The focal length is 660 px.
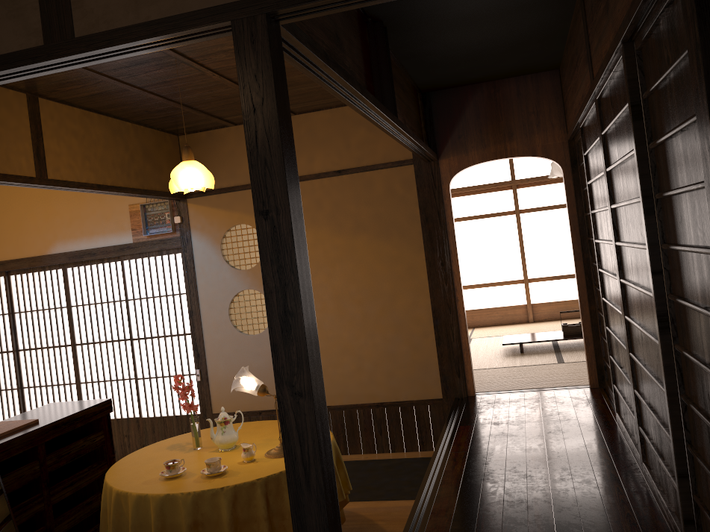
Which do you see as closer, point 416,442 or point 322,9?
point 322,9

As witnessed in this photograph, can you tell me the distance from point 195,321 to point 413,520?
348 centimetres

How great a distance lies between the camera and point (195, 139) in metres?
6.08

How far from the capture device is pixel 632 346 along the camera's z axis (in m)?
3.41

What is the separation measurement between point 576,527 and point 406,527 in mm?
771

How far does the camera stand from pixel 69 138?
15.1ft

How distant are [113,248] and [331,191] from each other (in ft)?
7.29

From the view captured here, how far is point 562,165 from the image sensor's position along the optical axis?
5.31 meters

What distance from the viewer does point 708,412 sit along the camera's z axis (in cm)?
222

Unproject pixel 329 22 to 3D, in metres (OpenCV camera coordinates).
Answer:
(-0.11, -1.07, 2.86)

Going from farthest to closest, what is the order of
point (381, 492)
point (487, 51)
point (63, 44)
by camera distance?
point (381, 492) → point (487, 51) → point (63, 44)

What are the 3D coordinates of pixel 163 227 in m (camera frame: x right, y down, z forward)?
(-1.79, -0.36, 6.19)

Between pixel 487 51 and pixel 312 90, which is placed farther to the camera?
pixel 312 90

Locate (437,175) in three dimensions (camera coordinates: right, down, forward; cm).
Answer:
(69, -76, 555)

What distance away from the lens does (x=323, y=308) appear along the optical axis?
586 cm

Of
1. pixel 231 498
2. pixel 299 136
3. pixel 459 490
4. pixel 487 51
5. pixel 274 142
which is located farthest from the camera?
pixel 299 136

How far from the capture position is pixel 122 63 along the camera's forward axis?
3.89 meters

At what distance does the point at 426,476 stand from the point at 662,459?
1345mm

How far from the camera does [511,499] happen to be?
3.34m

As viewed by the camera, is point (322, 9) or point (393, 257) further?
point (393, 257)

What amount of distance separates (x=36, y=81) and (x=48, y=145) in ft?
1.57

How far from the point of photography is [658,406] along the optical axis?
113 inches

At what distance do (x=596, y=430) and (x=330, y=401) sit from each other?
2.41m
